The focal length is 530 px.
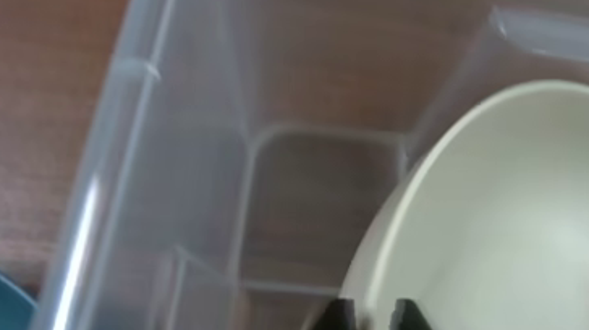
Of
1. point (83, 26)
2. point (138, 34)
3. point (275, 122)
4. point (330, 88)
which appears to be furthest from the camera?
point (83, 26)

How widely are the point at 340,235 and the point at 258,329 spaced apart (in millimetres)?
50

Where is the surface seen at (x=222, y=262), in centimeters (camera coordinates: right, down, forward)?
(-2.7, 3.8, 21.2)

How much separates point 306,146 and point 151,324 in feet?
0.42

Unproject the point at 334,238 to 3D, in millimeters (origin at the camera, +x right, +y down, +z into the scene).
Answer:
(18, 32, 229)

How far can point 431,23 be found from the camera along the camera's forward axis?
0.559ft

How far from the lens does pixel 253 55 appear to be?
0.634 feet

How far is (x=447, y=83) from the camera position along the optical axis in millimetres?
196

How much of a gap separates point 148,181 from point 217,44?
0.06 metres

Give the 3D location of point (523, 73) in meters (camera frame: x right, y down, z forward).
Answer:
(0.080, -0.032, 0.174)

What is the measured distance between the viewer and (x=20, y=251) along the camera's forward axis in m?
0.23

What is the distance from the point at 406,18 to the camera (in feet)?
0.56

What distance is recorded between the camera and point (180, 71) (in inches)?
5.07

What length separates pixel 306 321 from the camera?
21.6 centimetres

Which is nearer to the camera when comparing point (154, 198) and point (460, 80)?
point (154, 198)

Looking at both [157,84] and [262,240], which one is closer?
[157,84]

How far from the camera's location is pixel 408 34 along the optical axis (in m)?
0.18

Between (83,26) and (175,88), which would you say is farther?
(83,26)

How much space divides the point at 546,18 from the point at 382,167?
0.10 metres

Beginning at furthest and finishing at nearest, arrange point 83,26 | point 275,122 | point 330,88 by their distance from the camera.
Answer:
1. point 83,26
2. point 275,122
3. point 330,88

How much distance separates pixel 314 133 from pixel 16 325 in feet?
0.43

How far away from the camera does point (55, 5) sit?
27.3 centimetres

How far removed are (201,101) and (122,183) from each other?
0.177ft
